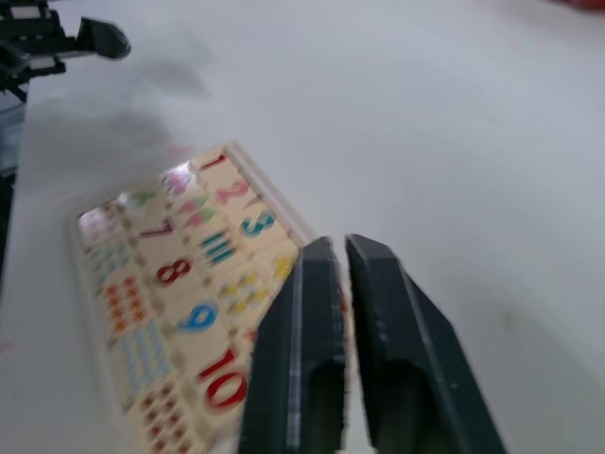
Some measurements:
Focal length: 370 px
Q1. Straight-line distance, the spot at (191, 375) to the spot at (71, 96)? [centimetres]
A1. 34.4 cm

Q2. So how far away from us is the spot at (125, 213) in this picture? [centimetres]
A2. 25.4 cm

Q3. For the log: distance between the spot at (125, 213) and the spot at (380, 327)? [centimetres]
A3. 23.5 cm

